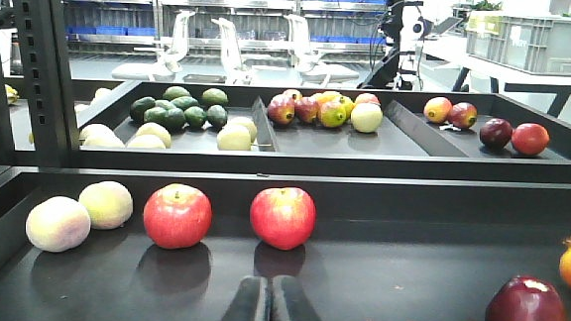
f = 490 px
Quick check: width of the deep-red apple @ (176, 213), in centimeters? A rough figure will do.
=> 10
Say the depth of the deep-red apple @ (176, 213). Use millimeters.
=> 684
